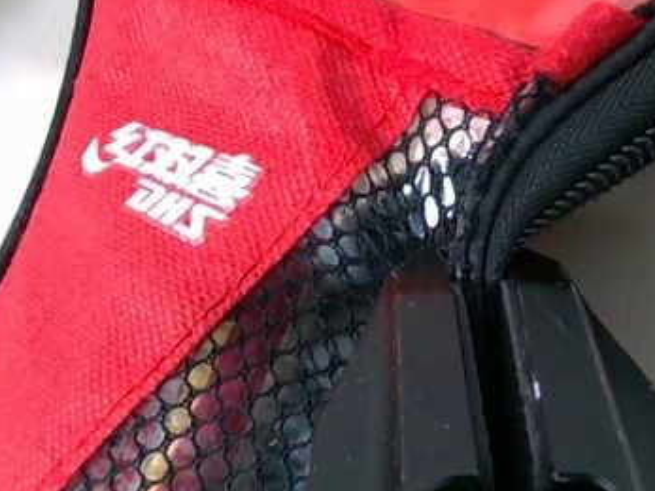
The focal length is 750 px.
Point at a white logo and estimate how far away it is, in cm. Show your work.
Location: (187, 186)
Opposite edges: (142, 214), (185, 140)
Span in pixels = sqrt((185 - 142)^2 + (214 - 140)^2) = 86 px
True span ≈ 1.3 cm
Depth = focal length * true span / span in pixels = 750 * 1.3 / 86 = 11.3 cm
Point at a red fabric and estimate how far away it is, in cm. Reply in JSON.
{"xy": [238, 51], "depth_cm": 12.0}
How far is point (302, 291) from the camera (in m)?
0.103
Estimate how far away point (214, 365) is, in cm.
10.4
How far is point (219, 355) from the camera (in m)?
0.104
